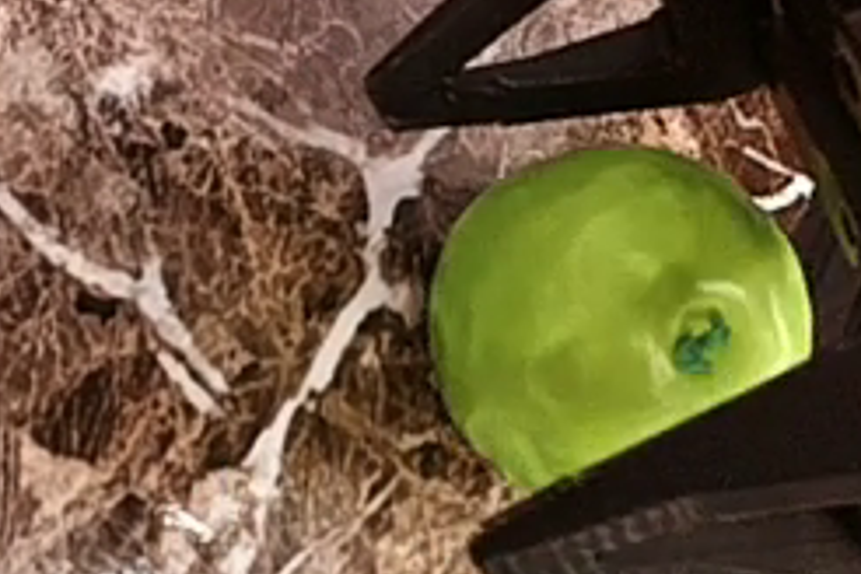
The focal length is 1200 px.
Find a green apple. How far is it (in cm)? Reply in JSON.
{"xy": [617, 292], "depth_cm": 21.4}
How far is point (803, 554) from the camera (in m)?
0.170
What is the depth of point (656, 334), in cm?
21.2
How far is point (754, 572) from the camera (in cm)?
17.1
